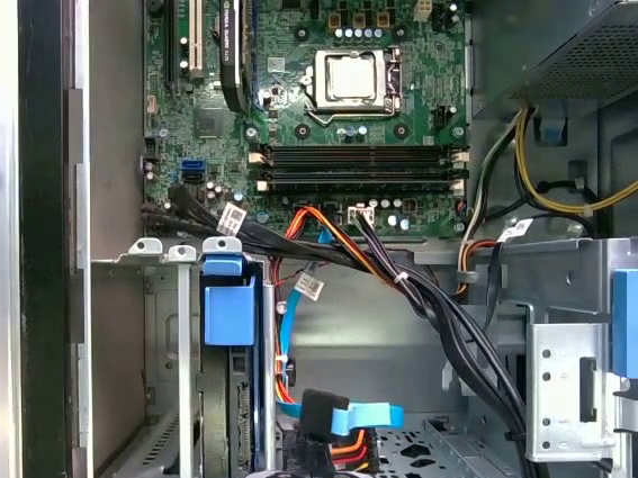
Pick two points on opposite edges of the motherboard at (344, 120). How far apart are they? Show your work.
Real size ≈ 24.4 cm
Opposite edges: (144, 120), (466, 120)
Apparent size = 466 − 144 = 322 px
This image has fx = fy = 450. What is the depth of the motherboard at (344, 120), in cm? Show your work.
Distance = focal length × real size ÷ apparent size = 450 × 24.4 ÷ 322 = 34.1 cm
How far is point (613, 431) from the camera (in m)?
0.193
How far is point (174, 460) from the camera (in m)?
0.247
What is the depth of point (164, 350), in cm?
35.1
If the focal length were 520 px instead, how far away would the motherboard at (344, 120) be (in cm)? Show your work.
Distance = focal length × real size ÷ apparent size = 520 × 24.4 ÷ 322 = 39.4 cm
